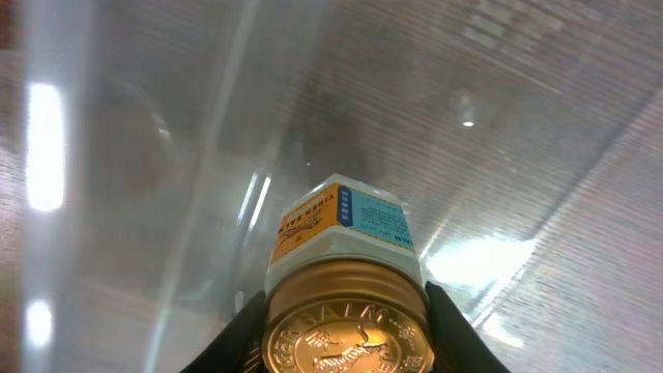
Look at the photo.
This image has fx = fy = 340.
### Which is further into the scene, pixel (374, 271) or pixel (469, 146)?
pixel (469, 146)

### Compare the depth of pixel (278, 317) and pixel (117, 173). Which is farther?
pixel (117, 173)

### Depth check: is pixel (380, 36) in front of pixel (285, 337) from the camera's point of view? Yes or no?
no

